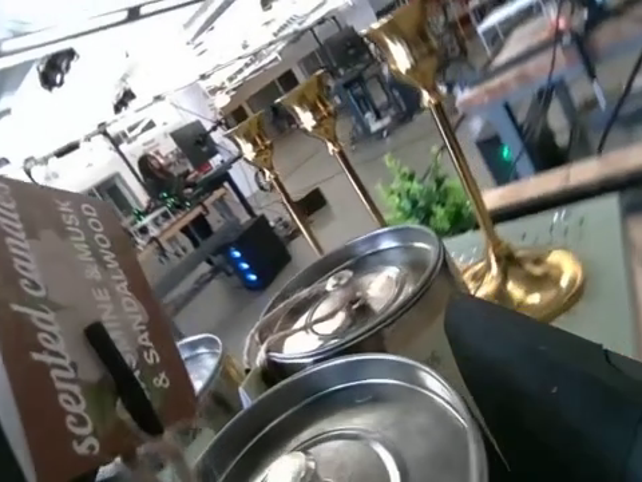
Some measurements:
Prompt: Suppose a check flags an error unless the paper tag @ column 38, row 359 sits left of the gripper from the camera's view. Would the check pass?
Response: Yes

Prompt: If a curtain were drawn across the photo starting from the right edge, would the paper tag @ column 38, row 359 be hidden before the centre is?
Response: No

